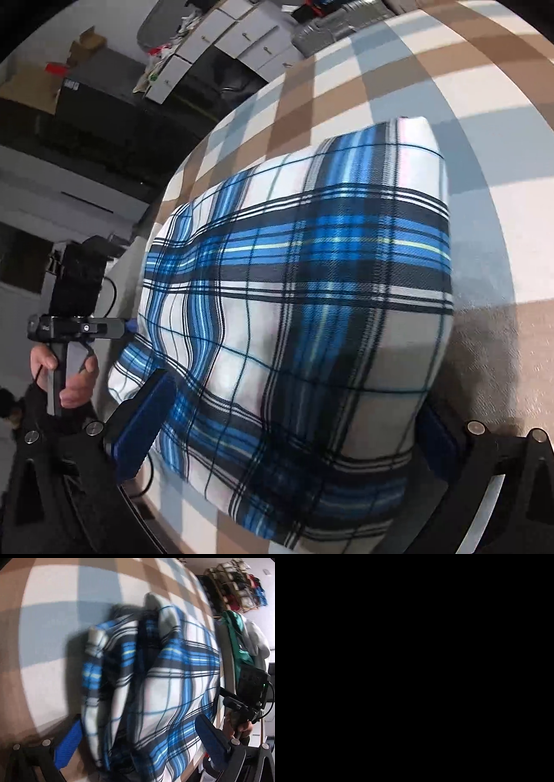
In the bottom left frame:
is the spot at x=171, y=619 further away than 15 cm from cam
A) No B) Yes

A

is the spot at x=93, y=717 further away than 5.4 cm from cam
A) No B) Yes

B

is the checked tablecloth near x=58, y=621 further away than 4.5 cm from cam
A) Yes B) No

A

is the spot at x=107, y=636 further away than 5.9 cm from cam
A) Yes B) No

A

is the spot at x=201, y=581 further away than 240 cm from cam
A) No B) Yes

A

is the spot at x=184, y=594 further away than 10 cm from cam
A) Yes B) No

A

